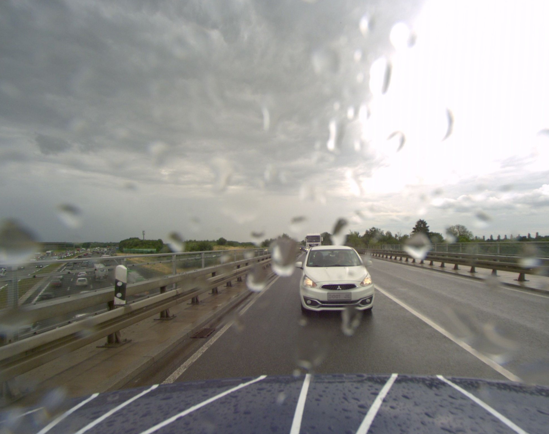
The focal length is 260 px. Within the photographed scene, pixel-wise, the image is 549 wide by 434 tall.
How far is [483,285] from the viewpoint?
7.97 metres

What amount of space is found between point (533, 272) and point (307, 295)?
7.50m

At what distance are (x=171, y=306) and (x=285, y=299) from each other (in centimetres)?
342

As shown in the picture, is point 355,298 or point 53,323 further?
point 355,298

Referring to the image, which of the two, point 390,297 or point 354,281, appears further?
point 390,297

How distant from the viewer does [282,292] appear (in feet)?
29.1

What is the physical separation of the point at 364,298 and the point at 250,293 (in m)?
4.60

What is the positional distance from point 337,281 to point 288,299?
2.64m

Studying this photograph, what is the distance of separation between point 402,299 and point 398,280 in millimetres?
3824

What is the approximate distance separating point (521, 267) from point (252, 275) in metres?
11.0

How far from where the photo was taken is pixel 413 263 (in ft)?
54.1

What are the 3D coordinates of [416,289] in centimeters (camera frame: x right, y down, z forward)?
(491, 246, 796)

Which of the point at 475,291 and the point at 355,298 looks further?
the point at 475,291

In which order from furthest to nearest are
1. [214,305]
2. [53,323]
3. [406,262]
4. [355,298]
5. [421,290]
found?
[406,262]
[421,290]
[214,305]
[355,298]
[53,323]

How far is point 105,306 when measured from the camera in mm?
3728

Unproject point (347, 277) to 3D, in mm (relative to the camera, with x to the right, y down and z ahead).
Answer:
(1663, 1359, 5493)

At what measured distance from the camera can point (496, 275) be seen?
8.68m

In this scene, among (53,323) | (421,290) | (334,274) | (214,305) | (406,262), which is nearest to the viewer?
(53,323)

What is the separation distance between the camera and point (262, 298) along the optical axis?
310 inches

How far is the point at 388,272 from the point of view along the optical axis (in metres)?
12.6

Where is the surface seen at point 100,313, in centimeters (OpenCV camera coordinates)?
(-235, 133, 373)

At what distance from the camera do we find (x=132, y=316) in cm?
396

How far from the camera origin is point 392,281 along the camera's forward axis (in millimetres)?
9792
